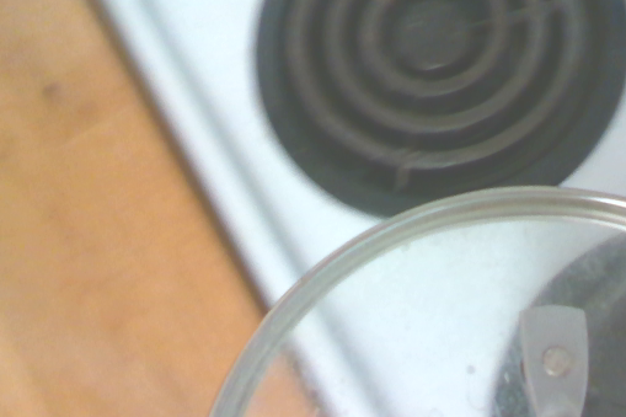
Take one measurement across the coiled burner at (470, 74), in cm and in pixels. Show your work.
Physical span ≈ 17.2 cm
Edges: (260, 74), (624, 74)
Apparent span = 624 - 260 = 364 px
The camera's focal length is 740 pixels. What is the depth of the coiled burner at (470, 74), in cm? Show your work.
Depth = focal length × physical span / apparent span = 740 × 17.2 / 364 = 35.0 cm
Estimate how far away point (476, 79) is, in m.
0.345
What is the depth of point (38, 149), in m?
0.355
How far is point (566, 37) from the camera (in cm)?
34.8
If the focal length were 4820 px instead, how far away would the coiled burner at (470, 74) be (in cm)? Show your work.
Depth = focal length × physical span / apparent span = 4820 × 17.2 / 364 = 227.8 cm
